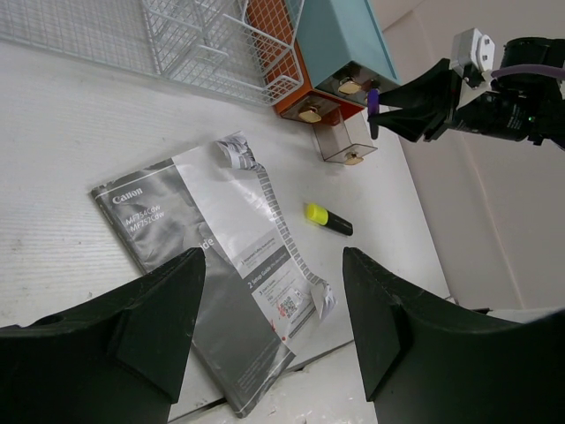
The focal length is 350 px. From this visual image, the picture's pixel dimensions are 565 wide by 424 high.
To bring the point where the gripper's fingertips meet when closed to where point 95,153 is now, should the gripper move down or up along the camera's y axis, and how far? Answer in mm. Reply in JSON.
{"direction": "up", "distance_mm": 76}

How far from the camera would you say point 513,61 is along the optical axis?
1.386ft

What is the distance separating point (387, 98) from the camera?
0.50m

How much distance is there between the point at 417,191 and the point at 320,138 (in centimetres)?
39.2

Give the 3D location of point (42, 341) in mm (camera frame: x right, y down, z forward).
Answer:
(-37, 19, 53)

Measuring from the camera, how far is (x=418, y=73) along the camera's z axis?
891 millimetres

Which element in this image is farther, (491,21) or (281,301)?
(491,21)

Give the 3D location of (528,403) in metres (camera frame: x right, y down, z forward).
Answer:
(0.030, 0.023, 0.041)

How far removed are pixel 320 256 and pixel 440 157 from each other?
517 millimetres

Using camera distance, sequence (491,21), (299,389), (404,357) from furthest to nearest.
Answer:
(491,21), (299,389), (404,357)

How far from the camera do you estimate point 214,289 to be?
0.35 meters

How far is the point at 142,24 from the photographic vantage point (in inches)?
16.36

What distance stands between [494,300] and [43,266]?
84.5cm

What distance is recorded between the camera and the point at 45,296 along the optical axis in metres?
0.26

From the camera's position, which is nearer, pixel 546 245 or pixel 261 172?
pixel 261 172

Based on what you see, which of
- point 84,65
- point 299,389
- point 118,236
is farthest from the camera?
point 299,389

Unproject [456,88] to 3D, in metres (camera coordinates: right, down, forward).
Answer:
(0.209, -0.156, 0.416)

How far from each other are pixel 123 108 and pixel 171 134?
56 millimetres

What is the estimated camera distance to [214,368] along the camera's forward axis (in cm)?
32.5

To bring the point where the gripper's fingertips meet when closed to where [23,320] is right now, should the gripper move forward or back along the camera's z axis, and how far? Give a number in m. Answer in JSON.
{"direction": "forward", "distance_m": 0.097}

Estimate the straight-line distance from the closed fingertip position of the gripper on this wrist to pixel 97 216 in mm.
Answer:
226

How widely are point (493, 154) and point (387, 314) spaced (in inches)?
32.95

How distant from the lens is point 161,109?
1.294 ft

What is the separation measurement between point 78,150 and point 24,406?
31.3cm

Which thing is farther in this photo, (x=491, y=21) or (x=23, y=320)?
(x=491, y=21)

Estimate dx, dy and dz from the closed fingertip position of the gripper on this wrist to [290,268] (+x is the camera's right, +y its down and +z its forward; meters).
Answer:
(0.013, 0.048, 0.282)

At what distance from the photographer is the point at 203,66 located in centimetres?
46.6
